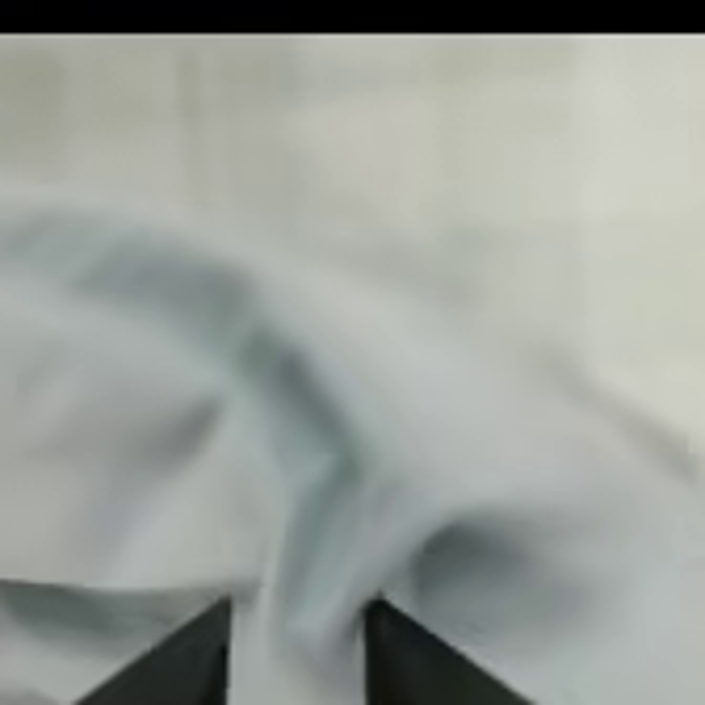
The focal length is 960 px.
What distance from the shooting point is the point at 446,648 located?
0.542 feet

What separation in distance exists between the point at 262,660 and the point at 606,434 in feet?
0.403

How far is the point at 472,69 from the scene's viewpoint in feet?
0.939

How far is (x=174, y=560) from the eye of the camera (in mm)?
298

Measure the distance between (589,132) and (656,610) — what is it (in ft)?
0.437

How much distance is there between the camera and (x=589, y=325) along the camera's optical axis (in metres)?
0.278

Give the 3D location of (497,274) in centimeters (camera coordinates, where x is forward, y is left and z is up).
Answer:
(28.4, -4.2, 2.2)

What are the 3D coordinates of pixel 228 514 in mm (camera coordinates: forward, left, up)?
(293, 38, -50)

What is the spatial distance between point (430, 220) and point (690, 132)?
0.073 meters

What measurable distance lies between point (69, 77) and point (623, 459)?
0.694 feet

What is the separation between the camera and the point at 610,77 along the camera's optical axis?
0.910ft

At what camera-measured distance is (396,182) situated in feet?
0.956

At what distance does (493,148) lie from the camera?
284 mm

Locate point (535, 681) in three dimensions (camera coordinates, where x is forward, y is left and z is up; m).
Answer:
(0.267, -0.051, -0.092)

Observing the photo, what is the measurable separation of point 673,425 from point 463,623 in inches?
3.15

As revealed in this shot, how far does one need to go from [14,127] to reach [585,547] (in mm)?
227

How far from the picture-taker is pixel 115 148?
0.315 m

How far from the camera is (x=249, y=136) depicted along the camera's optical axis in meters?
0.303
